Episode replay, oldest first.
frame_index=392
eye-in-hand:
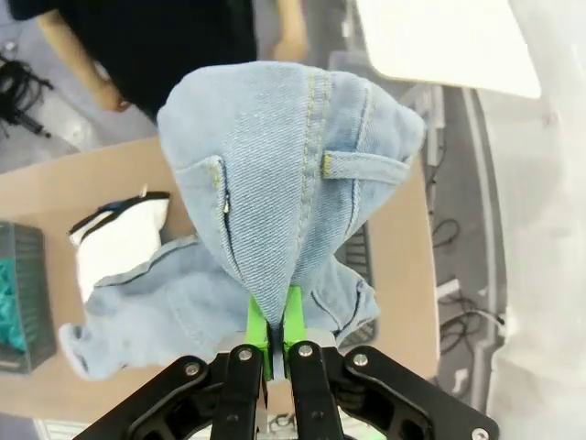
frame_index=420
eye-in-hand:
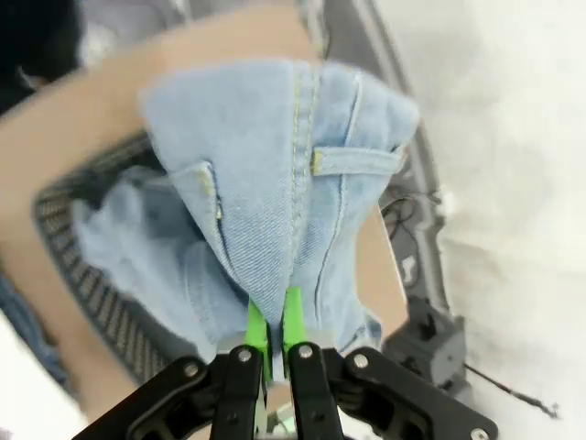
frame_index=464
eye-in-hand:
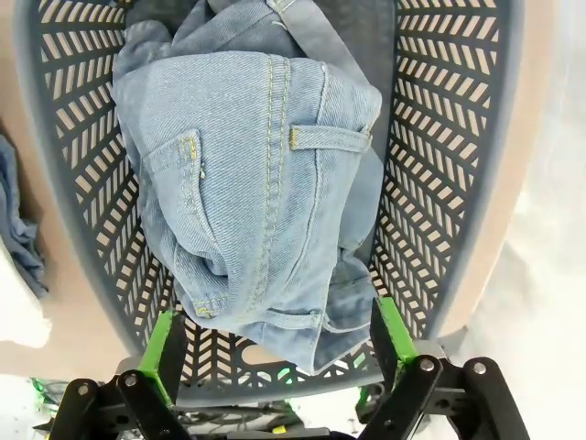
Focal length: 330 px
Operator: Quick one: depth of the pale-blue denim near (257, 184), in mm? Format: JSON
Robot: {"result_mm": 147}
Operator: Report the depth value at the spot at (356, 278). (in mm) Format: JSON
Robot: {"result_mm": 314}
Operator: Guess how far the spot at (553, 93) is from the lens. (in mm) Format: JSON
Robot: {"result_mm": 1033}
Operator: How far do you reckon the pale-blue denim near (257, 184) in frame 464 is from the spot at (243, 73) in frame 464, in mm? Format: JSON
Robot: {"result_mm": 50}
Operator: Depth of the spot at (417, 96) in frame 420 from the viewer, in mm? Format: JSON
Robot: {"result_mm": 1492}
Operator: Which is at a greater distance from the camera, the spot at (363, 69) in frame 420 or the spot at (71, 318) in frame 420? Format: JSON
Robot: {"result": "spot at (363, 69) in frame 420"}
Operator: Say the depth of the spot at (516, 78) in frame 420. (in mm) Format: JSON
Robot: {"result_mm": 993}
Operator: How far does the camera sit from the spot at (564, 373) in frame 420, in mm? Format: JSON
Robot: {"result_mm": 1210}
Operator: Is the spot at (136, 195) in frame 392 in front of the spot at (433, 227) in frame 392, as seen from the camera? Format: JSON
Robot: {"result": true}
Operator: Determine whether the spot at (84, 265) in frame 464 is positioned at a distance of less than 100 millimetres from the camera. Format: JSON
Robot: {"result": false}
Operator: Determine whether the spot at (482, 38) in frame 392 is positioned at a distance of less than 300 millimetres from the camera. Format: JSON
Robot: {"result": false}
